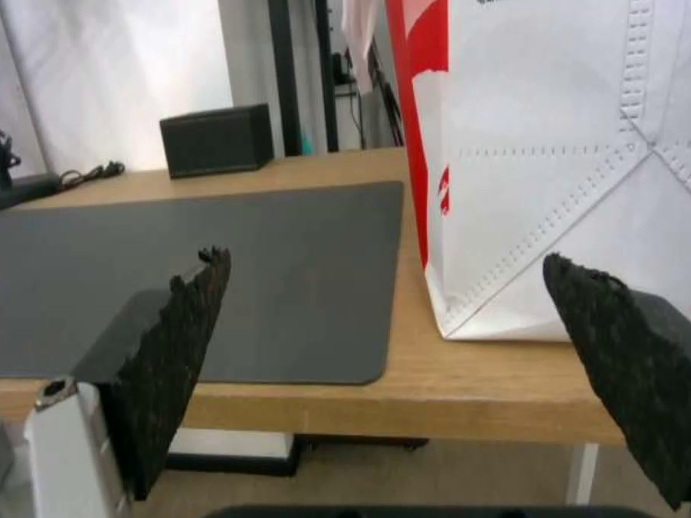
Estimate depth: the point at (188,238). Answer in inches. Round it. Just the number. 20
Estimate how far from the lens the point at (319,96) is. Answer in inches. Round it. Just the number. 59
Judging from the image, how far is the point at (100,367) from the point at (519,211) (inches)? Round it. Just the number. 8
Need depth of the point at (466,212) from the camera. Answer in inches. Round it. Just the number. 9
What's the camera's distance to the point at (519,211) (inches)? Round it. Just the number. 8
